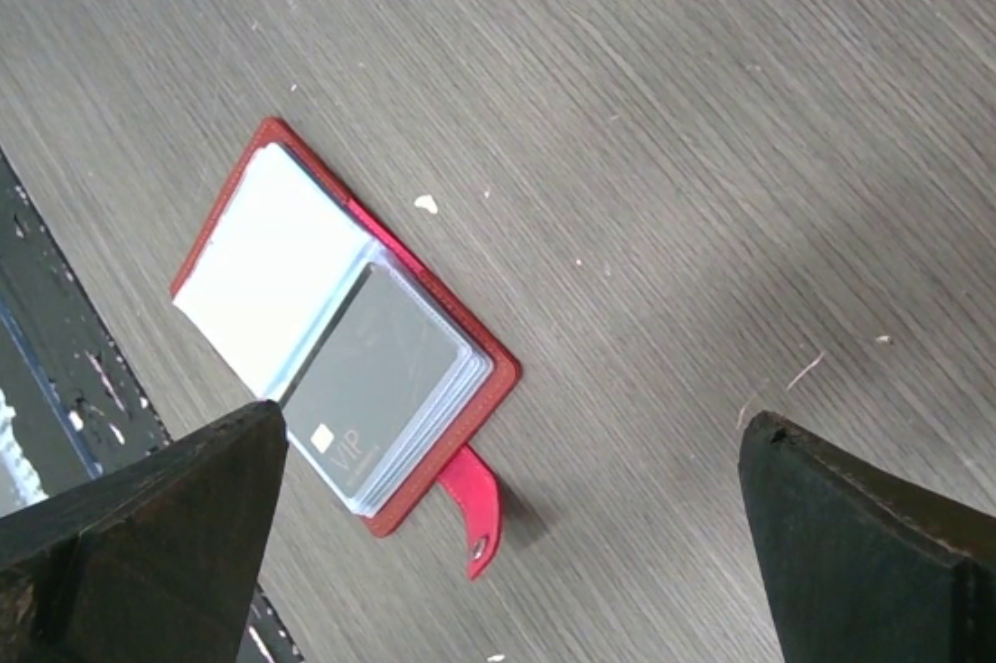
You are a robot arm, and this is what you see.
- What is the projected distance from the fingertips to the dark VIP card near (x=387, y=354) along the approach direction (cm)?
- 10.8 centimetres
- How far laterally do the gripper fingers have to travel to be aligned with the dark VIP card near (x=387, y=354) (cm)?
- left by 5.0 centimetres
